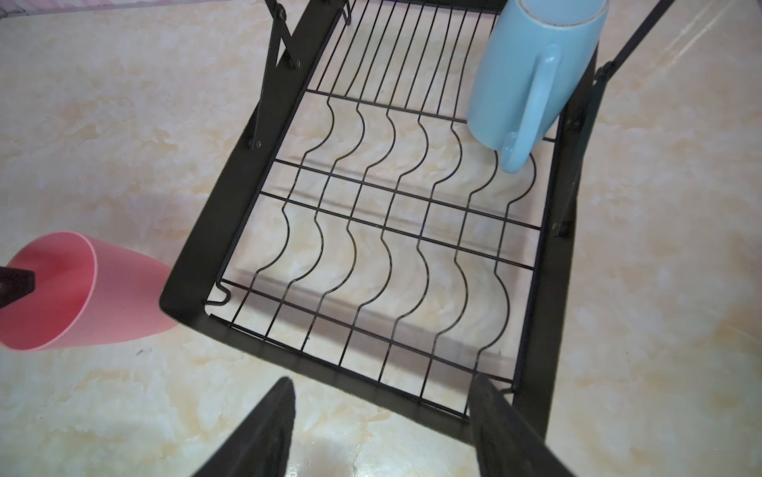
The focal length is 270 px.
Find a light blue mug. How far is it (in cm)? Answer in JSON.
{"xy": [543, 40], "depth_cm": 17.5}
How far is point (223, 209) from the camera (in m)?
0.243
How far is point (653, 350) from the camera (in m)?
0.228
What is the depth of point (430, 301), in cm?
23.8
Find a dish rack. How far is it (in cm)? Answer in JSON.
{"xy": [374, 262], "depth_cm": 25.1}
